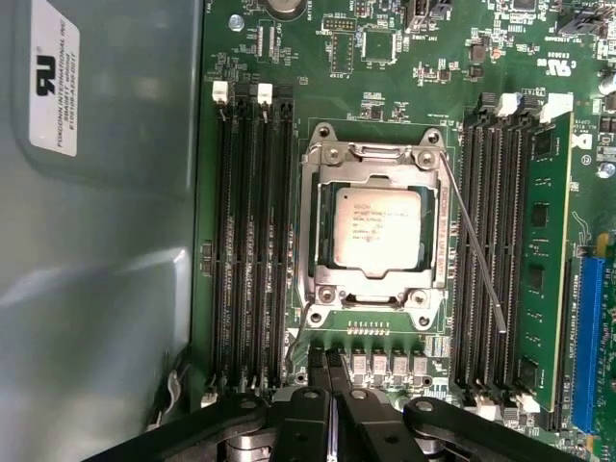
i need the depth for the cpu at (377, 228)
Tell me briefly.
It's 19.0 centimetres away.
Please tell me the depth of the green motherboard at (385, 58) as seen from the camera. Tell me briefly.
It's roughly 19.6 centimetres from the lens.
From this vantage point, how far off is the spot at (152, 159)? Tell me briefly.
That's 14.3 centimetres.
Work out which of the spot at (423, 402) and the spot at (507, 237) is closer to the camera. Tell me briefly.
The spot at (423, 402), I think.
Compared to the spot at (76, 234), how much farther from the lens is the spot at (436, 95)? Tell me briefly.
The spot at (436, 95) sits 10.3 centimetres further back.
